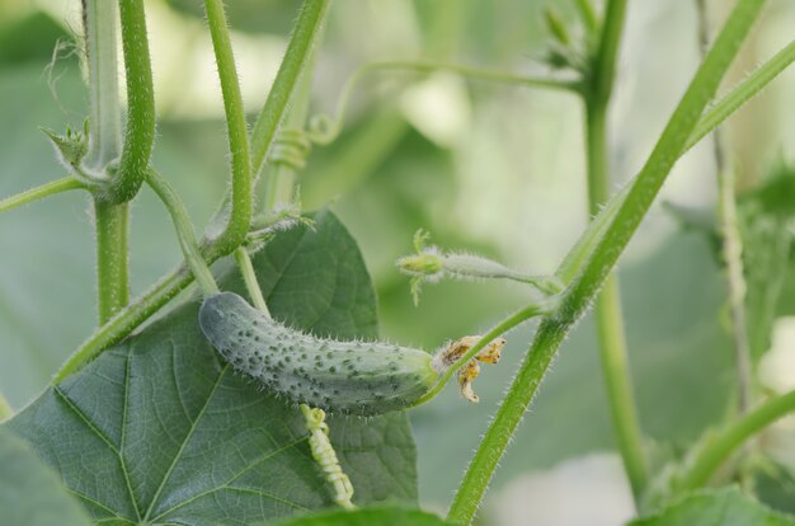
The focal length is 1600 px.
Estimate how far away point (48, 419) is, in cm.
58.1
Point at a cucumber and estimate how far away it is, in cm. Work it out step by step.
Location: (316, 361)
Edge pixels: (200, 323), (423, 394)
Span in the image = √((423 − 200)² + (394 − 323)²) = 234 px
Real span ≈ 8.0 cm
Depth = focal length × real span ÷ span in the image = 1600 × 8.0 ÷ 234 = 54.7 cm
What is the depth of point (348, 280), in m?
0.614
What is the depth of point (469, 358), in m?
0.545
